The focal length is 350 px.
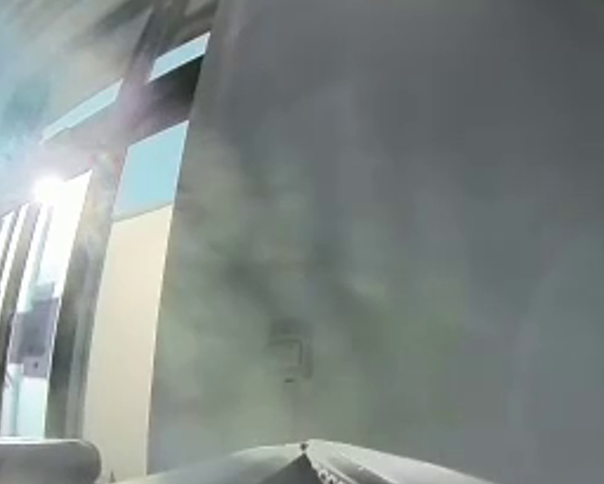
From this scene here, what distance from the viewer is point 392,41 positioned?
89.7 centimetres

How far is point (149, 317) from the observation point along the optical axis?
4.216 ft

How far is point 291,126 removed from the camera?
3.045 feet

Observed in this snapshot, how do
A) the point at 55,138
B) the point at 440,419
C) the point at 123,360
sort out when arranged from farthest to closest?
1. the point at 55,138
2. the point at 123,360
3. the point at 440,419

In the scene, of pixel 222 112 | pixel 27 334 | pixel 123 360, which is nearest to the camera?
pixel 222 112

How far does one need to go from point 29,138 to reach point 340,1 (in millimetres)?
3003

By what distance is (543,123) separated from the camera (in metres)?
0.645

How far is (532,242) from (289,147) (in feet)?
1.985

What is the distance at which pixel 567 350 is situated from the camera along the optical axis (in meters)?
0.489

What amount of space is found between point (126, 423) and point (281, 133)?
1158mm

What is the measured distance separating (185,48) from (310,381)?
2.194m

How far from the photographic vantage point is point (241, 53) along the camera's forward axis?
3.825 feet

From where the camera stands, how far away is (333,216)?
77.7cm

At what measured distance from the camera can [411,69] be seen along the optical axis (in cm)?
83.4

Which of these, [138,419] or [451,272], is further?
[138,419]

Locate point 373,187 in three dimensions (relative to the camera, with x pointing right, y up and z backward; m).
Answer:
(0.155, 0.119, -0.758)

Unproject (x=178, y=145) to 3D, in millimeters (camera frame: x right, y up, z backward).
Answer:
(-590, 466, -1637)

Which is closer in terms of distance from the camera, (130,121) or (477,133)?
(477,133)

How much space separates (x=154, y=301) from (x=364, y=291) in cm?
94.2

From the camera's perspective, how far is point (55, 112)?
2613mm

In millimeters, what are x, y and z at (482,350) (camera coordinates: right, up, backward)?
(310, -183, -551)

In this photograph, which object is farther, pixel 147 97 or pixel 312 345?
pixel 147 97

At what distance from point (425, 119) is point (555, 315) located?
19.48 inches
